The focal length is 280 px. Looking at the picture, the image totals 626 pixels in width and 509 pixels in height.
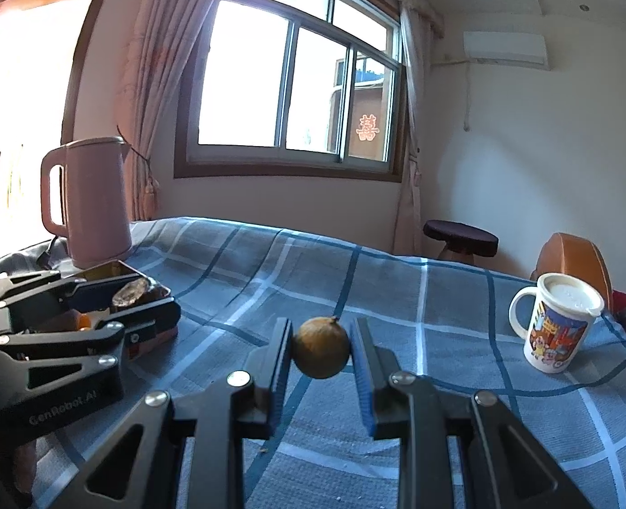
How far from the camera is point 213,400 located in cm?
6.7

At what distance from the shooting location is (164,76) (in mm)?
808

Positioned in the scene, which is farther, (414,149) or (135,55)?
(414,149)

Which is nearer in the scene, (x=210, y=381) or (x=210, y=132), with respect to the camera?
(x=210, y=381)

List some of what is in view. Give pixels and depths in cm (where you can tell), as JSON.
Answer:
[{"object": "small yellow-brown round fruit", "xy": [321, 348], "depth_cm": 10.7}, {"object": "white printed mug", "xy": [556, 322]}]

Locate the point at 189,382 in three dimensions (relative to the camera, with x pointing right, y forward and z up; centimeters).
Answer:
(-10.7, 20.2, -11.0)

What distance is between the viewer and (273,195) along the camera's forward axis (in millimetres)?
1522

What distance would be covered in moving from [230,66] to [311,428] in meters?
1.55

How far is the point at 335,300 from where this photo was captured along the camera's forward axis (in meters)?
0.36

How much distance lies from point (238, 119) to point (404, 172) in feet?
5.15

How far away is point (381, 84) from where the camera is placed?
2000 mm

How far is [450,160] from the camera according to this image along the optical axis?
2230 mm

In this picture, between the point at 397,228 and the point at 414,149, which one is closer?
the point at 414,149

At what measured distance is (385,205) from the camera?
2.28 meters

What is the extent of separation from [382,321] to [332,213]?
63.25 inches

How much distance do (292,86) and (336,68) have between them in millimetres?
493

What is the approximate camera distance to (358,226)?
2.12m

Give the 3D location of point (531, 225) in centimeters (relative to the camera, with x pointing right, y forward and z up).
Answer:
(182.0, 176.6, 24.6)
